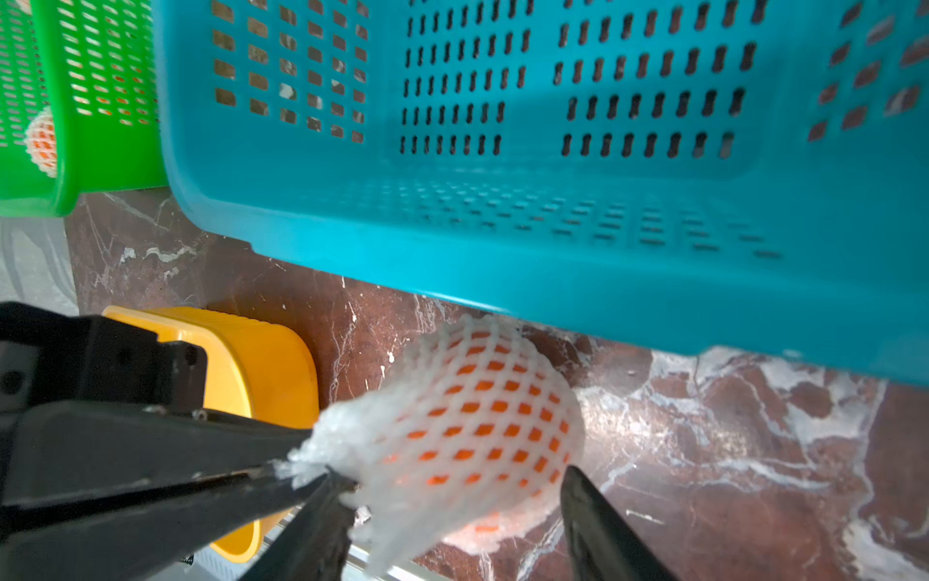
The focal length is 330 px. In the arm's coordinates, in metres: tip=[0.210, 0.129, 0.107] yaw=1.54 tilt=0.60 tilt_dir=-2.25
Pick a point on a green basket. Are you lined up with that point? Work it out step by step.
Green basket: at (75, 53)
Spot straight below the gripper: (455, 479)
Error right in the picture ≈ -0.298 m
Error up in the picture ≈ 0.183 m
Picture right, in the arm's axes = (cos(yaw), sin(yaw)) = (cos(1.54), sin(1.54)) = (0.031, 1.000)
Picture up, in the arm's axes = (-sin(yaw), cos(yaw)) = (-1.000, 0.031)
Move = error right · picture right + error up · picture up = -0.298 · (0.031, 1.000) + 0.183 · (-1.000, 0.031) = (-0.192, -0.292) m
Goal = tip + move = (0.210, 0.129) + (-0.192, -0.292) = (0.018, -0.163) m
Length of the move = √((-0.192)² + (-0.292)²) = 0.349 m
Lined up (within 0.02 m)? 0.349 ≥ 0.02, so no
